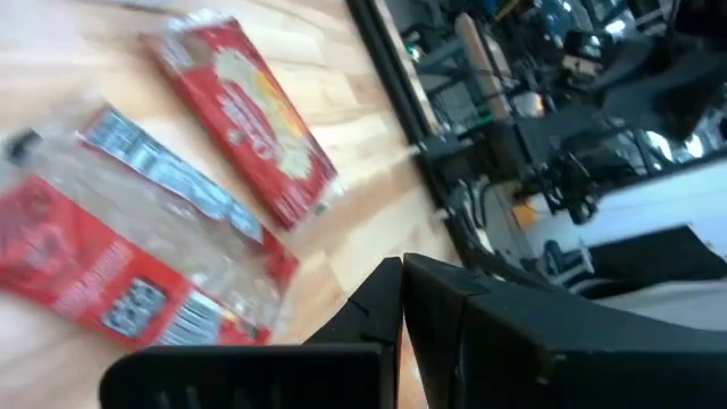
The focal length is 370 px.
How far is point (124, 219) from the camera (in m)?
0.196
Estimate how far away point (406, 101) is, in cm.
61.0
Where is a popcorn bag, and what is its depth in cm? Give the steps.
Location: (138, 251)
Edges: (94, 329), (179, 159)
Apparent size = √((179 − 94)² + (329 − 159)²) = 190 px
Actual size ≈ 10.9 cm
Distance from the camera = focal length × actual size ÷ apparent size = 370 × 10.9 ÷ 190 = 21.2 cm
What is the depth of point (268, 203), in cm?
30.7
